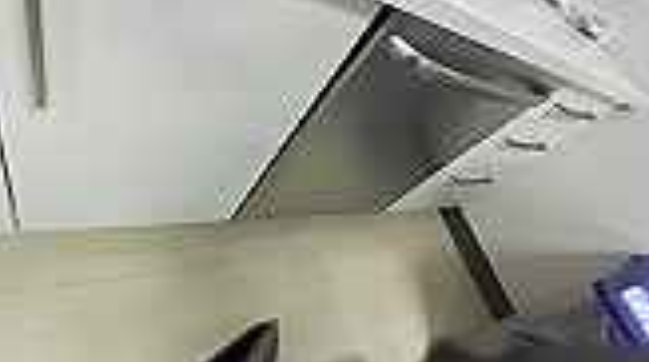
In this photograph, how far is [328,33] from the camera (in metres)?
0.56

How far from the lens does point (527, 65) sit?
2.509ft

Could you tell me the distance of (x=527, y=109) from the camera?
3.193ft

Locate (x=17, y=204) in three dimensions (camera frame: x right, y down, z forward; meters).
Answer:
(-0.612, 0.048, 0.724)

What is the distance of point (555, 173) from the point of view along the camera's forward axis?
134.8 centimetres

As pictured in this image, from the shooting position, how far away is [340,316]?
3.895ft

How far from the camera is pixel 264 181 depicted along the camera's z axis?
916 millimetres

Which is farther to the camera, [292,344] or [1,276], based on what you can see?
[292,344]

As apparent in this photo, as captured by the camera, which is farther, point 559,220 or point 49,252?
point 559,220

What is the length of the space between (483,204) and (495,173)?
0.689 feet

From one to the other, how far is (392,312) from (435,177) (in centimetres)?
51.6

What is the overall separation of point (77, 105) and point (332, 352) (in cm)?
93.8

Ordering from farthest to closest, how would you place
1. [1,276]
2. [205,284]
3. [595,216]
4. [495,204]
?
[495,204] → [595,216] → [205,284] → [1,276]

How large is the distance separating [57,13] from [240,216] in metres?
0.70

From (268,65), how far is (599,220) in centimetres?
127.8

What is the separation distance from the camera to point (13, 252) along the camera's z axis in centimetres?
84.5

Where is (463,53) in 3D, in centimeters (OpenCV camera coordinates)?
(25.0, -22.9, 64.9)

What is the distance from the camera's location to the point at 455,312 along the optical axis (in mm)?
1484

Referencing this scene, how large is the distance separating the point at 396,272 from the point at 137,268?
0.92 m

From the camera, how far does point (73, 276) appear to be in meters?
0.88

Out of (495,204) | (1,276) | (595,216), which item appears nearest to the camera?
(1,276)

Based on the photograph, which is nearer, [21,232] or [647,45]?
[21,232]

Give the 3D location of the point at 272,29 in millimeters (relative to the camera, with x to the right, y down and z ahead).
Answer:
(-75, -221, 528)
